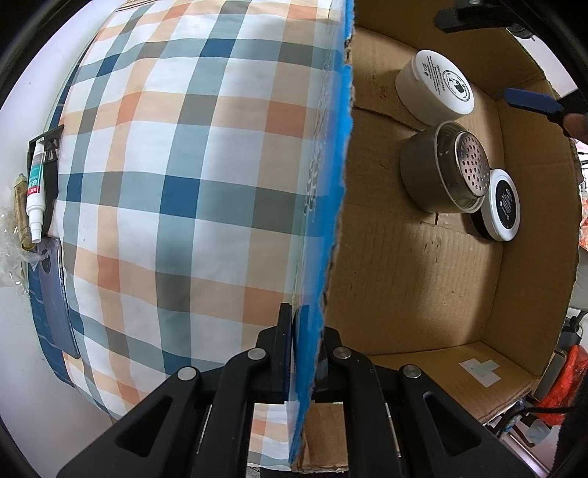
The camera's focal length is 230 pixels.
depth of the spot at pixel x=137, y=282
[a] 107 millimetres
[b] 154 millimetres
[b]
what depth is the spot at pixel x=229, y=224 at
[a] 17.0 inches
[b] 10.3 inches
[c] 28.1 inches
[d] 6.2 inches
[d]
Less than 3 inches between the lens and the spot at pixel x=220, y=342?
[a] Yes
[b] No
[b]
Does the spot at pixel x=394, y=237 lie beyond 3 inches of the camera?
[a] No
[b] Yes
[b]
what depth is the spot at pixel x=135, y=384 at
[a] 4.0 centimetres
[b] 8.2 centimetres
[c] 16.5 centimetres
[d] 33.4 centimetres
[c]
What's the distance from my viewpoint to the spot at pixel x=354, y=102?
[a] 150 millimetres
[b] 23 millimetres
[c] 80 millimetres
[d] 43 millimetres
[a]
